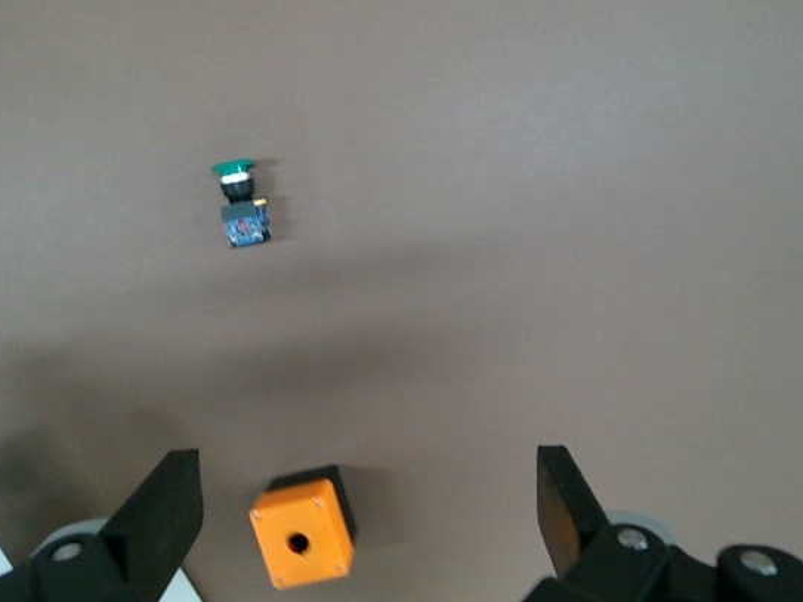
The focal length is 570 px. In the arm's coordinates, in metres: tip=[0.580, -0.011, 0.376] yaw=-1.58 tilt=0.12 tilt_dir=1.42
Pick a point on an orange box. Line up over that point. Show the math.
Orange box: pixel (303, 531)
Spot straight below the gripper: (439, 272)
Gap right in the picture ≈ -0.121 m
Gap up in the picture ≈ -0.231 m
Picture right, in the arm's axes = (cos(yaw), sin(yaw)) = (cos(-1.58), sin(-1.58)) = (-0.009, -1.000)
Picture up, in the arm's axes = (-sin(yaw), cos(yaw)) = (1.000, -0.009)
Move = gap right · picture right + gap up · picture up = -0.121 · (-0.009, -1.000) + (-0.231) · (1.000, -0.009) = (-0.230, 0.123) m
Goal = tip + move = (0.580, -0.011) + (-0.230, 0.123) = (0.350, 0.112) m
Distance to move = √((-0.230)² + 0.123²) = 0.261 m
Lined up already (within 0.02 m)? 0.261 ≥ 0.02, so no
